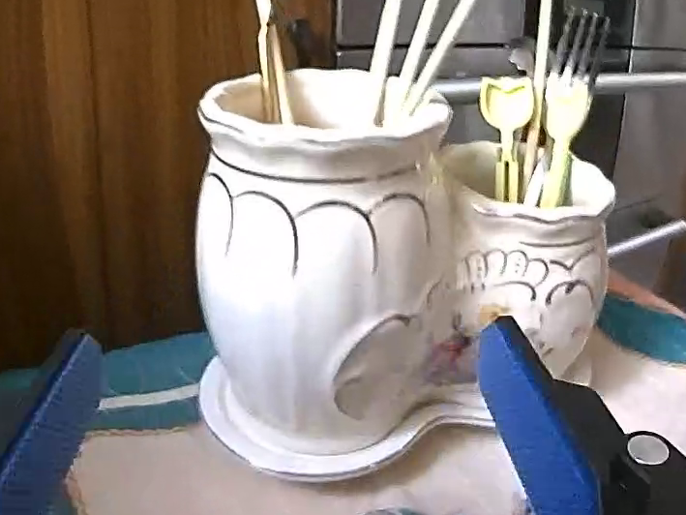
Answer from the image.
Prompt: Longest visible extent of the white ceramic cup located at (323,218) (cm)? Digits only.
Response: 15.1

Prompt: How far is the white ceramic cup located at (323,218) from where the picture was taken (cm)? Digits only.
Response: 17.5

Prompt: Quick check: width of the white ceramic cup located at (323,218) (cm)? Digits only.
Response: 8.6

